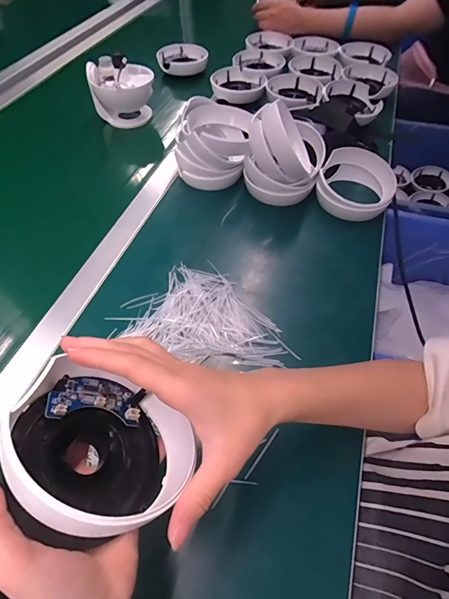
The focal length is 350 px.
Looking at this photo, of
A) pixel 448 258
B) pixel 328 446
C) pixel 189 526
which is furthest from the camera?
pixel 448 258

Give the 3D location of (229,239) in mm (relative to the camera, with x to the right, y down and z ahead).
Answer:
(7, -86, 504)

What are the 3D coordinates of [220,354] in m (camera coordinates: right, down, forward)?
(-0.005, 0.063, 0.397)

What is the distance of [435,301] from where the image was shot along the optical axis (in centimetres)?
92.0

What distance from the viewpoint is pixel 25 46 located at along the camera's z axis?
1.589 meters

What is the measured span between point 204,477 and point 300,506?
159 mm

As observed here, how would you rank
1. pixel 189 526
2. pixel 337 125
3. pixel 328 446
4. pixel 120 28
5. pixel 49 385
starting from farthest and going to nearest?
pixel 120 28 > pixel 337 125 > pixel 328 446 > pixel 49 385 > pixel 189 526

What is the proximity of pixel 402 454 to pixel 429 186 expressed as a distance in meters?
1.132

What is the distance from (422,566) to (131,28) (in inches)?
58.83

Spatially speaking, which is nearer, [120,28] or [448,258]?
[448,258]

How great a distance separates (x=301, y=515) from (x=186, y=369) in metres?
0.191

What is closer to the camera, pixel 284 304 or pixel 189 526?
pixel 189 526

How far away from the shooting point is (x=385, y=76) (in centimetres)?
80.0

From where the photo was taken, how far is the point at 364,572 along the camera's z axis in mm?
342

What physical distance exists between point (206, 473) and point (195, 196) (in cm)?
45.9

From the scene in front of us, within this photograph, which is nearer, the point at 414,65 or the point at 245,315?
the point at 245,315

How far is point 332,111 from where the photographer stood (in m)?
0.608

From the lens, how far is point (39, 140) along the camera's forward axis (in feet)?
2.865

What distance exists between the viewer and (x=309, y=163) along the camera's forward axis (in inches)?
22.25

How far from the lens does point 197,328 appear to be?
1.356 ft

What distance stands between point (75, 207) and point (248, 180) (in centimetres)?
57.3

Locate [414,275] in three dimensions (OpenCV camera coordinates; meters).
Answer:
(0.504, -0.064, 0.923)

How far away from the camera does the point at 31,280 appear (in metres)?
0.952
